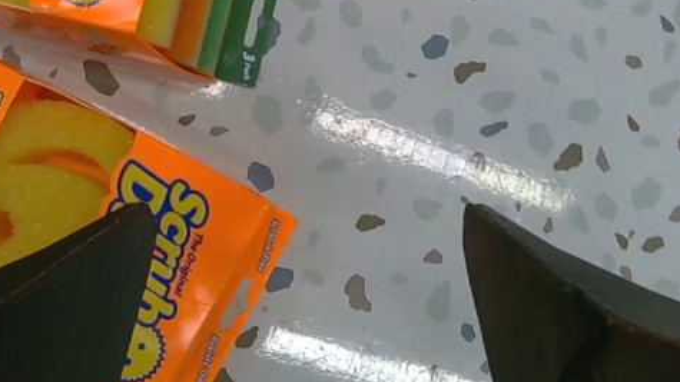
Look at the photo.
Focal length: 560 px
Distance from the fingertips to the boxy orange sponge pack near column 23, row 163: 14 cm.
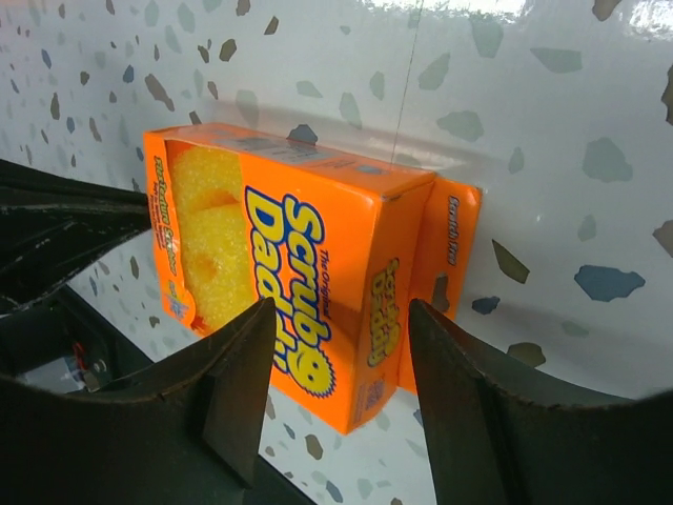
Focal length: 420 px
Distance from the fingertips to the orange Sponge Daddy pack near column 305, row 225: 3 cm.
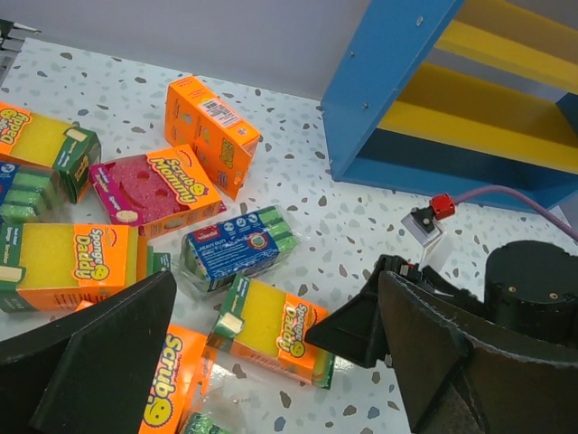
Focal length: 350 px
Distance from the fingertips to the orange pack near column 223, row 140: 34 cm.
